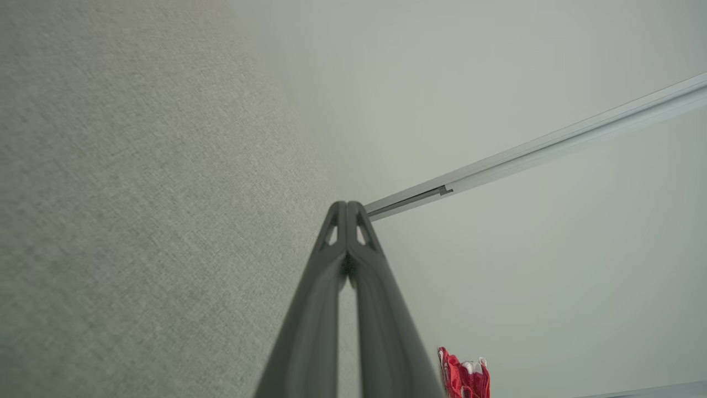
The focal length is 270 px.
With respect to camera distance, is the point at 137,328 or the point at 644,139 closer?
the point at 137,328

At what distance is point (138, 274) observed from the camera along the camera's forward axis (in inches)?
5.55

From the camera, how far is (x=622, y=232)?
0.695 meters

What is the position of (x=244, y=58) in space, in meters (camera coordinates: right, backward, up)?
(-0.132, -0.328, 0.158)

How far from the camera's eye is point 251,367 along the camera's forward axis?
0.177 meters

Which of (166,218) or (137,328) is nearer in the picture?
(137,328)

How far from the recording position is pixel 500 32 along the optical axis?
0.562 metres

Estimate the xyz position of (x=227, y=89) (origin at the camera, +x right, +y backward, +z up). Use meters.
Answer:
(-0.124, -0.268, 0.099)

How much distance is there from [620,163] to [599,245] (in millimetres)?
238

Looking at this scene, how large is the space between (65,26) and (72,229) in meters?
0.127

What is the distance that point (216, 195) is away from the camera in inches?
8.02

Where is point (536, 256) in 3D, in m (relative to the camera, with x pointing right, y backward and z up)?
(0.530, -0.777, -0.196)

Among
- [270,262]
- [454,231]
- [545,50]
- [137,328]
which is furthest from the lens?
[454,231]

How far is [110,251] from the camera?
0.134 m

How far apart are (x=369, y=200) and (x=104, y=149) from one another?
671 millimetres

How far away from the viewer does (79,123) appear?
14.1cm

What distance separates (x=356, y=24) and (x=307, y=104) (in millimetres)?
217

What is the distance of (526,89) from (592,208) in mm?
367

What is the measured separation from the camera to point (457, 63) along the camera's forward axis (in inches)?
23.65

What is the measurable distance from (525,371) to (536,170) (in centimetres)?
74.2

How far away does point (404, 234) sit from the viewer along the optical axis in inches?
32.75

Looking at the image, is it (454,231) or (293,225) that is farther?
(454,231)

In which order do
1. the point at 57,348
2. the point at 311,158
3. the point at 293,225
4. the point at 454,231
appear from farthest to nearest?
1. the point at 454,231
2. the point at 311,158
3. the point at 293,225
4. the point at 57,348
